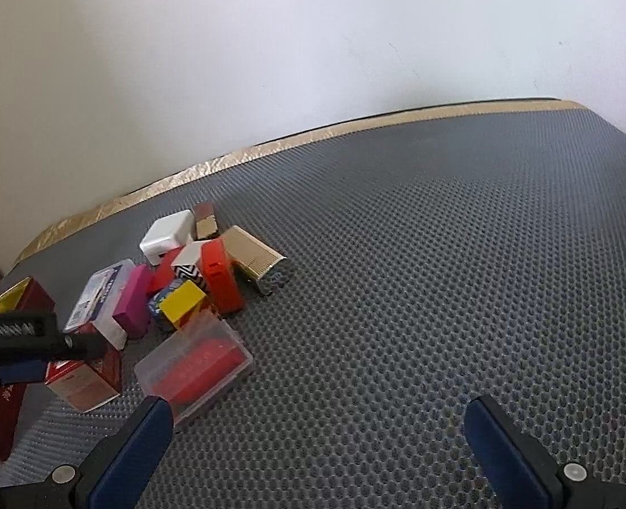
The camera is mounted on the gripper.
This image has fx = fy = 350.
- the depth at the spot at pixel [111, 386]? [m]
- Approximately 0.206 m.
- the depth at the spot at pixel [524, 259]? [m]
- Approximately 0.207 m.
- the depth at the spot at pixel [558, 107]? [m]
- Approximately 0.387 m.
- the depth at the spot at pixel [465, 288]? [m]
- Approximately 0.204 m.
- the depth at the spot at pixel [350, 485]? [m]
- Approximately 0.135 m.
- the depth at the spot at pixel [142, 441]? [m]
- Approximately 0.080 m.
